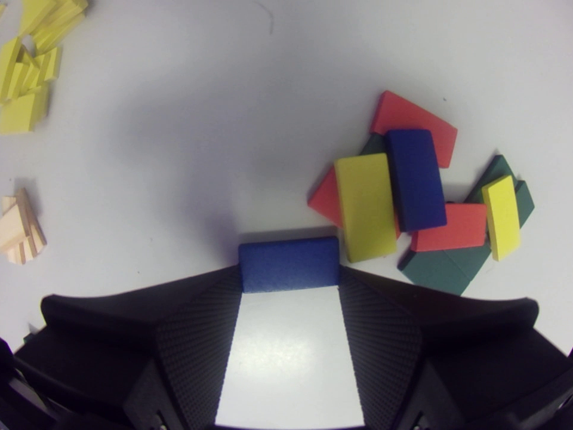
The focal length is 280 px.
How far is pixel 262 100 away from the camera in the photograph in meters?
0.109

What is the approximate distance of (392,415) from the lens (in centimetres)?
6.7

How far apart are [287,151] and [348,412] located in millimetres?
154

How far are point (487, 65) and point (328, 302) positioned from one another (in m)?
0.161

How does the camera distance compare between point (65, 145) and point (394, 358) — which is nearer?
point (394, 358)

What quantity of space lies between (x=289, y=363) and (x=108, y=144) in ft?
0.460

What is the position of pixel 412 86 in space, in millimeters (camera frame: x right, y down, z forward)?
(60, -61, 110)

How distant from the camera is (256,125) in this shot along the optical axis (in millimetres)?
111

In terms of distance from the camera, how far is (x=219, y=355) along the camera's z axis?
10.5cm

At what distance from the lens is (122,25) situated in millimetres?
100

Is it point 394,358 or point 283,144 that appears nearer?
point 394,358

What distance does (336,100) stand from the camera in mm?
110

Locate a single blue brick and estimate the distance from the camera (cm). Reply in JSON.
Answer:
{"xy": [287, 263], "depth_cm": 13.8}

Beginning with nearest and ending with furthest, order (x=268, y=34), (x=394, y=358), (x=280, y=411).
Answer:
1. (x=394, y=358)
2. (x=268, y=34)
3. (x=280, y=411)

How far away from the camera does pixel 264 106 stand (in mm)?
110

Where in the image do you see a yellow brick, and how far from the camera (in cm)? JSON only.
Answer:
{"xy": [365, 206], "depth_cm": 10.5}

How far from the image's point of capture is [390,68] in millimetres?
109

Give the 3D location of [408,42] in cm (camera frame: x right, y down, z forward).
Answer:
(6.1, -8.6, 10.7)

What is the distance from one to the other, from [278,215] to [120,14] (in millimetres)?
142
